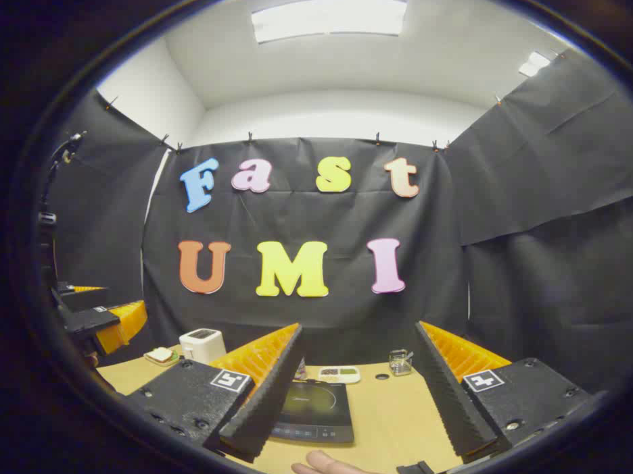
the white toaster near [203, 344] depth estimate (inches):
27
farther one between pixel [369, 81] and pixel [506, 127]:
pixel [369, 81]
depth at pixel [286, 111] (inches):
78
